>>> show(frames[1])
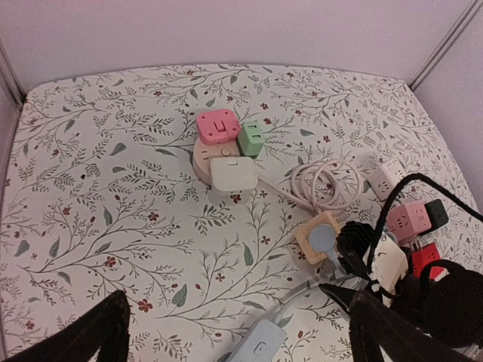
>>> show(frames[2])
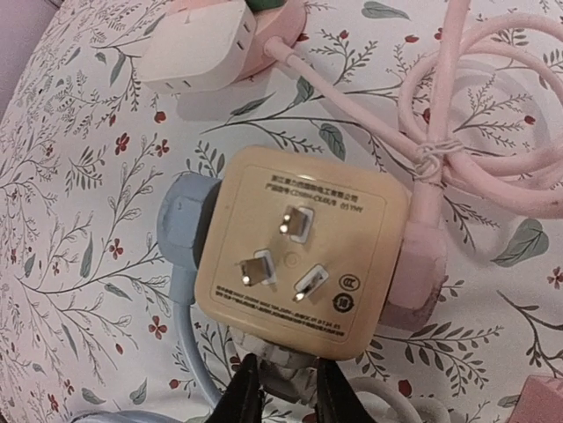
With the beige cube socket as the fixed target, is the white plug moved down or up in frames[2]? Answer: Down.
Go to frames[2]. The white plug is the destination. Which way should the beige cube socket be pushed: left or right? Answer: Left.
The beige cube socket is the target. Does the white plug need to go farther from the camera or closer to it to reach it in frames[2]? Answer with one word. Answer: Closer.
